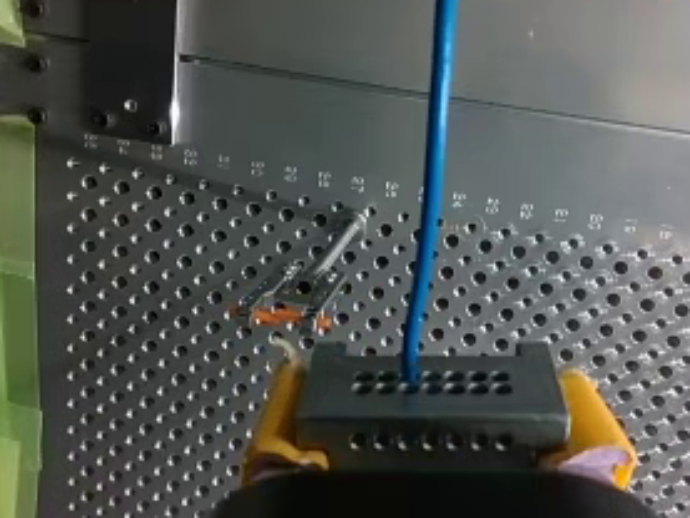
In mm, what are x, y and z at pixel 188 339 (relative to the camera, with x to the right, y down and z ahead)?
(-99, 52, 488)

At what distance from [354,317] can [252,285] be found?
2.60 inches

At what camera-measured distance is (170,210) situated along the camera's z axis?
47.0 cm

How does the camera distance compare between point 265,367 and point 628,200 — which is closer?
point 628,200

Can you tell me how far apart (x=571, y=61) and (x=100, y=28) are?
0.261 m

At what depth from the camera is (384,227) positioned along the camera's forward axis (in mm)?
451

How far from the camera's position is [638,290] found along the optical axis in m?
0.427

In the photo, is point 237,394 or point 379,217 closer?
point 379,217

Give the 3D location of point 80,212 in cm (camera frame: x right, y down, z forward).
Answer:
(-15.9, -2.8, 47.8)

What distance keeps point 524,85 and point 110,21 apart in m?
0.232

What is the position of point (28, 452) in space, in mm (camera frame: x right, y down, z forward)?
(-214, 132, 534)

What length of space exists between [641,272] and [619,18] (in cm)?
14.2

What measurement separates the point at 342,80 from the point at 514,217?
0.411ft

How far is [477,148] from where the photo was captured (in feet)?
1.385

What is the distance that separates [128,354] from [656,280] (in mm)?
333

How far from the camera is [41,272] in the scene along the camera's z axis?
0.494 metres

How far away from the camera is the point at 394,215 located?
1.450ft

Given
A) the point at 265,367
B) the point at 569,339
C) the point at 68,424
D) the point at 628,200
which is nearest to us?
the point at 628,200

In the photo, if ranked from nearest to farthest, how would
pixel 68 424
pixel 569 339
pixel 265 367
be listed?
1. pixel 569 339
2. pixel 265 367
3. pixel 68 424

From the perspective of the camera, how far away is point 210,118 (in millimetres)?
447

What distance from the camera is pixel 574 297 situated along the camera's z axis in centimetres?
43.8

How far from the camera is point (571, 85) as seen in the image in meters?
0.404
